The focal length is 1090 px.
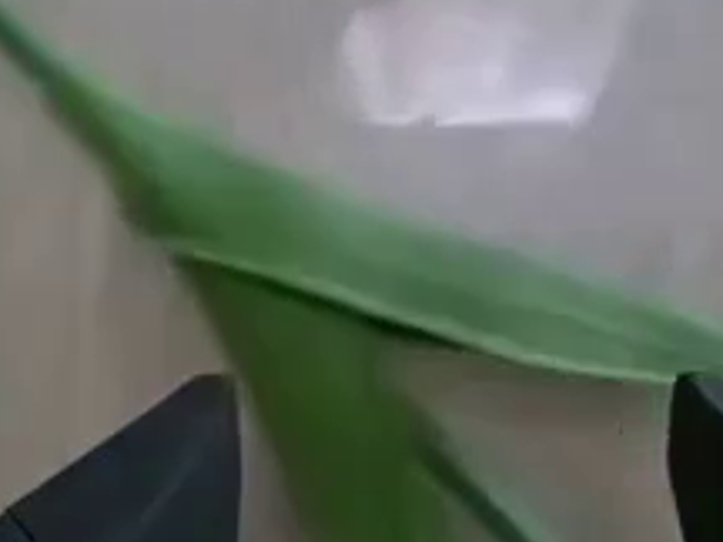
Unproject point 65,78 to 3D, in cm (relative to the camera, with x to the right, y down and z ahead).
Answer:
(-4.0, -2.6, 14.6)

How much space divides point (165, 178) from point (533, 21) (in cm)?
5.5

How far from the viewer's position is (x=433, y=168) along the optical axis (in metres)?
0.145

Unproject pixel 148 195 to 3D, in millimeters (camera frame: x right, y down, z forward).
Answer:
(-28, -10, 143)

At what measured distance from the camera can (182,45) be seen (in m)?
0.148

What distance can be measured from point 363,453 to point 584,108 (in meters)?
0.055

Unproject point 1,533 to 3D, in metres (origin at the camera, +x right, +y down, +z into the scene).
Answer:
(-0.023, 0.017, 0.070)

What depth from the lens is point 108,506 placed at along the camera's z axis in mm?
74

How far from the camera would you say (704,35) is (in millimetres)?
149

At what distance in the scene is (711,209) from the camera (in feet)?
0.474

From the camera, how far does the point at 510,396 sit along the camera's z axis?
5.47 inches

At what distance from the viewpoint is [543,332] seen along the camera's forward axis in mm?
141

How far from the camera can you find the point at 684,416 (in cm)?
10.2

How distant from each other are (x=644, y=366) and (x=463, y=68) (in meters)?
0.046

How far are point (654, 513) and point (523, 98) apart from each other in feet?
0.186

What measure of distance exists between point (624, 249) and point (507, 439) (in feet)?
0.097

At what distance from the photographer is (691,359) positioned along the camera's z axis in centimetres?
14.0

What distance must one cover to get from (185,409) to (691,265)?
7.8 centimetres
